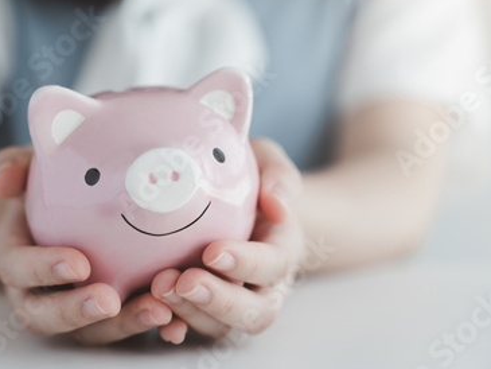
Distance from the spot at pixel (106, 136) to the pink piggy bank seen at (141, 174)? Answer in centimetres. Tell me briefly.

Looks like 2.8 centimeters.

Distance from the spot at pixel (38, 218) to the spot at pixel (155, 169)? Answer in centimetres. Tell me briefly.

Looks like 6.7 centimeters.

Checking: how far is the pink piggy bank seen at (141, 174) from my camera right now? Answer in centimetres. Tell me briefly.

Somewhere near 45.5 centimeters.

From where this photo was taken, how far away is the spot at pixel (38, 218)? Answer in centimetres. Tell me briefly.

The camera is 48.4 centimeters from the spot at pixel (38, 218).

